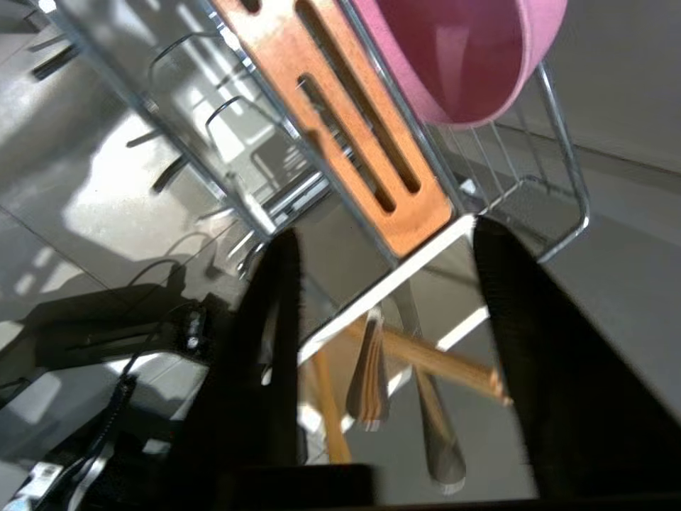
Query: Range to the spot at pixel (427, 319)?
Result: Approx. 31.0 centimeters.
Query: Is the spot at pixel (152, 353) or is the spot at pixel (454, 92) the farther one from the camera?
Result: The spot at pixel (152, 353).
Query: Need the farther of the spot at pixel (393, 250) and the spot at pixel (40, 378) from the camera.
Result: The spot at pixel (40, 378).
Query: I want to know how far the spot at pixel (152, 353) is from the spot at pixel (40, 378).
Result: Approx. 12.9 centimeters.
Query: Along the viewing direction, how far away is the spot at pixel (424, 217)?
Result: Approx. 25.6 centimeters.
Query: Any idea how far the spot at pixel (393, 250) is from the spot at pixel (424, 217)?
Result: Approx. 2.5 centimeters.
